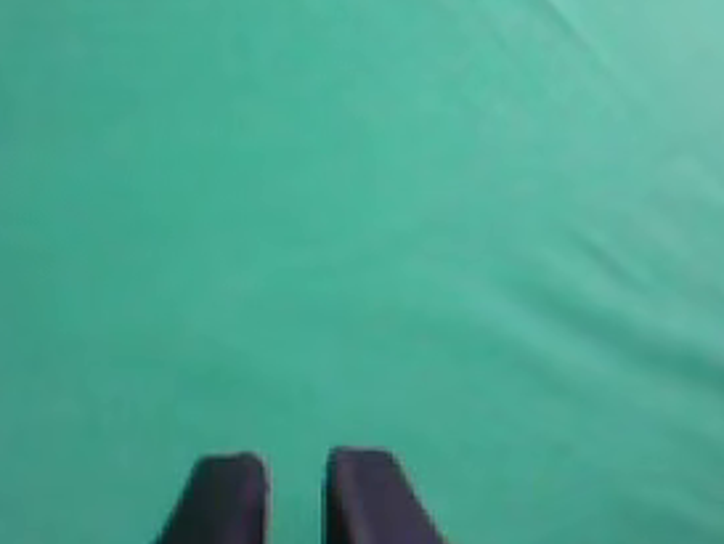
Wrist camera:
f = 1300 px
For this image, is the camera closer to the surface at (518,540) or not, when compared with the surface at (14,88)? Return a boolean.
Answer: true
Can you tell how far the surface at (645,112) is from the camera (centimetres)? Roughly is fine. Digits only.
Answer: 50
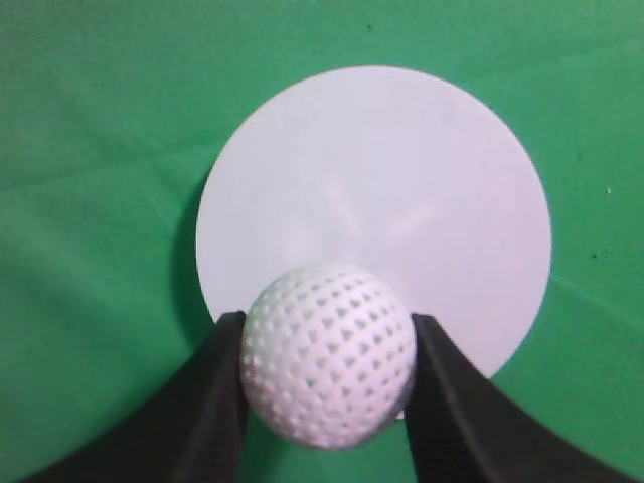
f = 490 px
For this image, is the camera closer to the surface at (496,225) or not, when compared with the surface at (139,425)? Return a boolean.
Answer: false
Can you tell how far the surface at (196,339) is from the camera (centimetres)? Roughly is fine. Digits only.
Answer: 19
